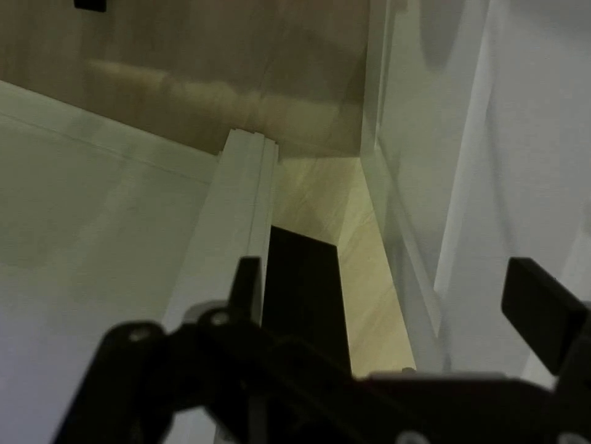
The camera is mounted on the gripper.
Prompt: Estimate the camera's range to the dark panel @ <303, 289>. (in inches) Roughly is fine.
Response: 50 inches

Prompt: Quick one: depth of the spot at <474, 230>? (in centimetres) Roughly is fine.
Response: 51 centimetres

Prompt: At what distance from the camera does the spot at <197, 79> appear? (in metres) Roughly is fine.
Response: 1.31 metres

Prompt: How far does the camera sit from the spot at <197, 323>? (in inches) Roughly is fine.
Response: 5 inches

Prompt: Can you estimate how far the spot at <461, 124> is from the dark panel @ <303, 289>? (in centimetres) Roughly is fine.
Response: 84 centimetres

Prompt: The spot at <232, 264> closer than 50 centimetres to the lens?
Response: no

